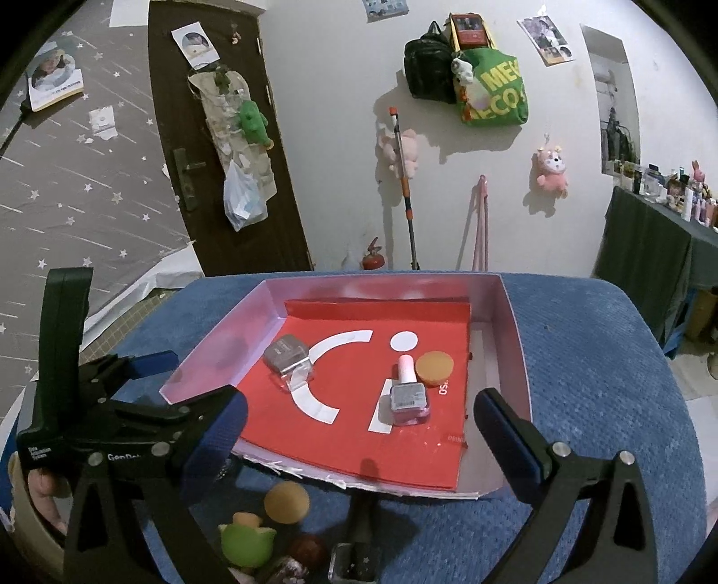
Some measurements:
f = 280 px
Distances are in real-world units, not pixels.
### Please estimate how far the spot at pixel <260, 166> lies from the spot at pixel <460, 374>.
1.319 m

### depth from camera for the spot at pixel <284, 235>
1.470 m

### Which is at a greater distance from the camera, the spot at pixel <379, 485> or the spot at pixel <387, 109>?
The spot at pixel <387, 109>

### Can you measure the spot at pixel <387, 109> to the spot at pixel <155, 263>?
1.216 m

